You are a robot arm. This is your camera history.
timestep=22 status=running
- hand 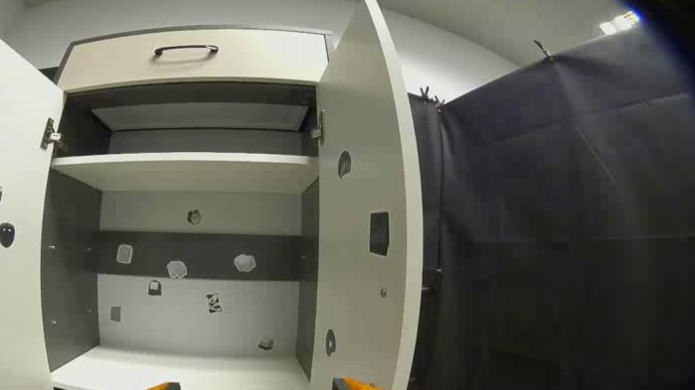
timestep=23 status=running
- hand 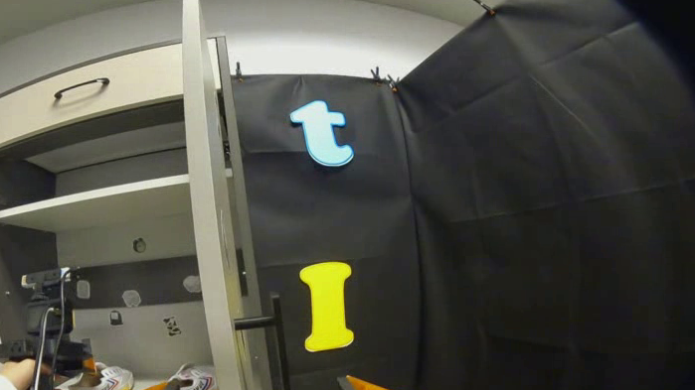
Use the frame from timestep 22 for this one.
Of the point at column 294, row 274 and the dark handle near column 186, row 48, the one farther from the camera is the point at column 294, row 274.
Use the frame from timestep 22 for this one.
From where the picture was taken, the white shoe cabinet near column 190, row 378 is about 44.1 centimetres away.
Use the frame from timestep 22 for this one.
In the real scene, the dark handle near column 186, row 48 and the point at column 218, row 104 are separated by 15.6 centimetres, point to point.
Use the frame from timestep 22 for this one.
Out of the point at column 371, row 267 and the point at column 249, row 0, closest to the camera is the point at column 371, row 267.
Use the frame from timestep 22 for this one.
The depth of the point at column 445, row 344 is 101.3 centimetres.
